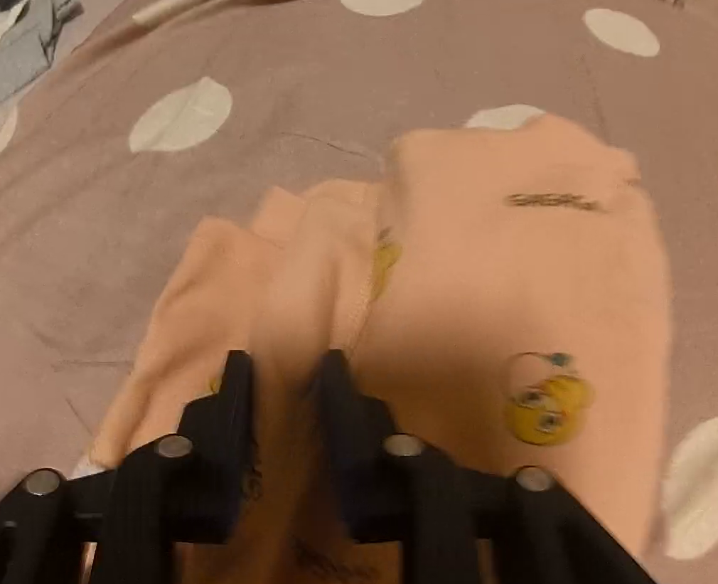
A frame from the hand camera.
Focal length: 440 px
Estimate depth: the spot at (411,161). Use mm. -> 156 millimetres
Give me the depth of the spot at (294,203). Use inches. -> 6.8 inches
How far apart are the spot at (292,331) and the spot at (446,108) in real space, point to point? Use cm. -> 15.6 centimetres
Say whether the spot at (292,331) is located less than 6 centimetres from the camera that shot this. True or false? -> false
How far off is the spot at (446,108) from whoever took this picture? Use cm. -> 21.8 centimetres
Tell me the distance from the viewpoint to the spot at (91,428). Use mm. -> 148 millimetres
